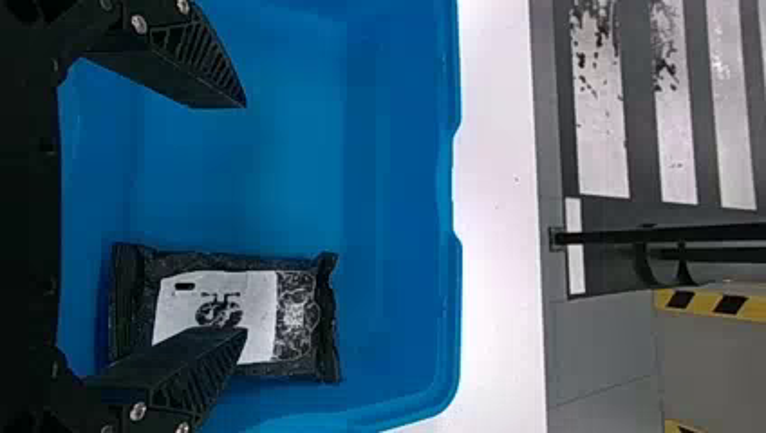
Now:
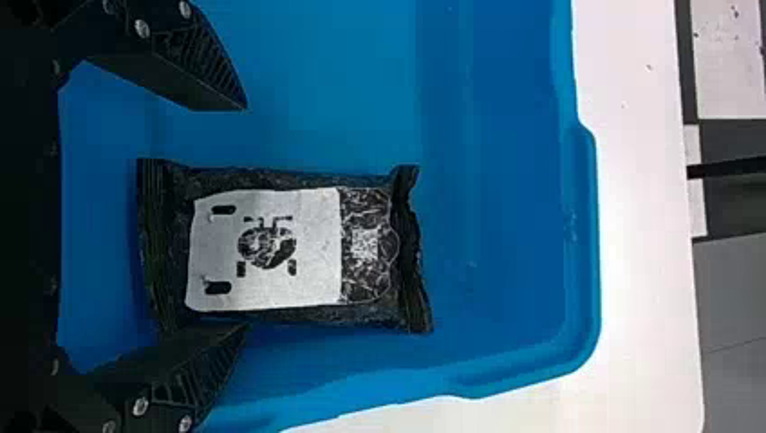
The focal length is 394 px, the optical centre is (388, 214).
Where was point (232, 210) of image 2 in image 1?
[191, 286]
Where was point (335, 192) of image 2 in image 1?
[273, 274]
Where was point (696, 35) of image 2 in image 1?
[579, 125]
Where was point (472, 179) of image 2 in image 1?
[379, 261]
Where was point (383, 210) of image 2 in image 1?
[309, 288]
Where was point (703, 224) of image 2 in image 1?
[582, 283]
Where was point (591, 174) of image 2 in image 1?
[458, 270]
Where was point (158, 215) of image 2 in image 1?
[128, 288]
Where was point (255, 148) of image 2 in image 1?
[210, 233]
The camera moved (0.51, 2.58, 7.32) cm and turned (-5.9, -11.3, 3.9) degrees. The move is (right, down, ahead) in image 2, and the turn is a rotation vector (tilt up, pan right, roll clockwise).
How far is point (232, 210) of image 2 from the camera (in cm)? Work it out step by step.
Match in image 1: (191, 286)
Lens distortion: small
Without the rotation = (191, 286) rotated by (5.9, 11.3, -3.9) degrees = (286, 251)
Shift in x = 286 - 232 = 54 px
Pixels from centre = 286 - 388 = -102 px
Depth = (focal length * move right - pixels from centre * move ahead) / shift = (394 * 0.51 - (-102) * 7.32) / 54 = (200.94 - (-746.64)) / 54 = 947.58 / 54 = 17.5 cm
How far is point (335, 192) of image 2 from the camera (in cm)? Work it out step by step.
Match in image 1: (273, 274)
Lens distortion: small
Without the rotation = (273, 274) rotated by (5.9, 11.3, -3.9) degrees = (357, 236)
Shift in y = 236 - 192 = 44 px
Pixels from centre = 236 - 214 = 22 px
Depth = (focal length * move down - pixels from centre * move ahead) / shift = (394 * 2.58 - 22 * 7.32) / 44 = (1016.52 - 161.04) / 44 = 855.48 / 44 = 19.4 cm
